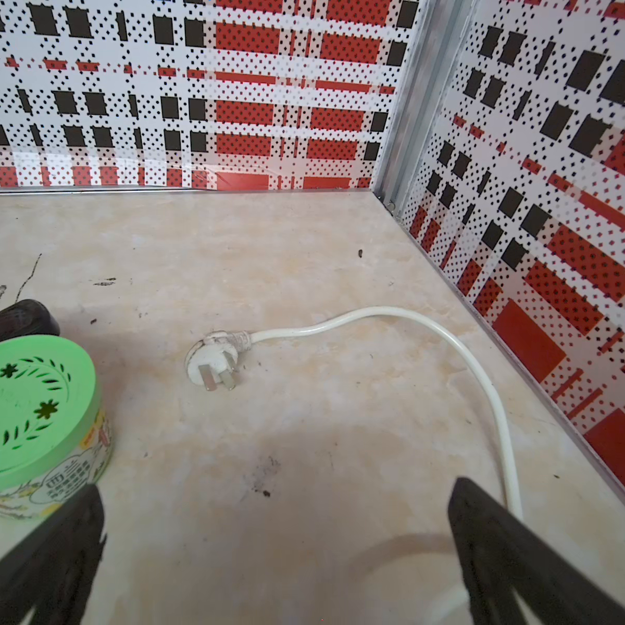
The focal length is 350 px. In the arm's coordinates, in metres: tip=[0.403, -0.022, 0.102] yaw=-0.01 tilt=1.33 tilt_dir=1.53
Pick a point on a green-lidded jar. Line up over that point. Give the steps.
Green-lidded jar: at (9, 412)
Going straight down, the gripper lands at: (247, 596)
Gap right in the picture ≈ -0.107 m
Gap up in the picture ≈ 0.049 m
Picture right, in the arm's axes = (cos(yaw), sin(yaw)) = (cos(-0.01), sin(-0.01)) = (1.000, -0.010)
Picture up, in the arm's axes = (-sin(yaw), cos(yaw)) = (0.010, 1.000)
Move = gap right × picture right + gap up × picture up = -0.107 × (1.000, -0.010) + 0.049 × (0.010, 1.000) = (-0.107, 0.050) m
New position = tip + move = (0.403, -0.022) + (-0.107, 0.050) = (0.296, 0.028) m
Length of the move = √((-0.107)² + 0.050²) = 0.118 m
Lined up before moving (within 0.02 m)? 0.118 ≥ 0.02, so no
